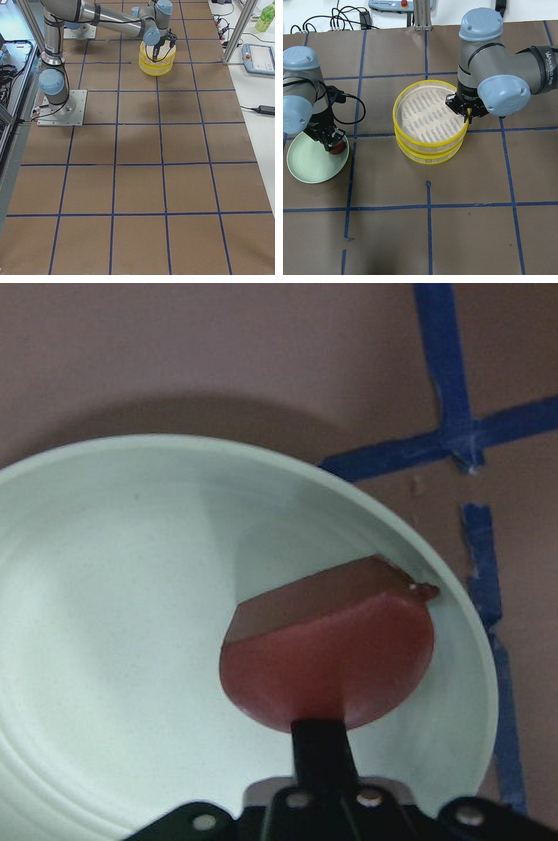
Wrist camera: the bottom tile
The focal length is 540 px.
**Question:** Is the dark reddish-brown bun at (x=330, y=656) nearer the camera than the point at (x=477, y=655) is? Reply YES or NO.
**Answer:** YES.

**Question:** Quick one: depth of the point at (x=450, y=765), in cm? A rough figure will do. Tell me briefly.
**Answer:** Along the camera's viewing axis, the point at (x=450, y=765) is 19 centimetres out.

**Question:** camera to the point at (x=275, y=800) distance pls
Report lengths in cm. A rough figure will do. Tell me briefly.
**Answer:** From the lens, the point at (x=275, y=800) is about 11 centimetres away.

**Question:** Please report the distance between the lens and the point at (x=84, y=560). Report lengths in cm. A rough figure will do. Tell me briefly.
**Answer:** The depth of the point at (x=84, y=560) is 17 centimetres.

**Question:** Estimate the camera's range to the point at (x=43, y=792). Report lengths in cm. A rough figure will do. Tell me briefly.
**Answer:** The camera sees the point at (x=43, y=792) at a depth of 21 centimetres.

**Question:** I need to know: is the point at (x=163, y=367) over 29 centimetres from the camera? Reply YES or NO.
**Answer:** NO.

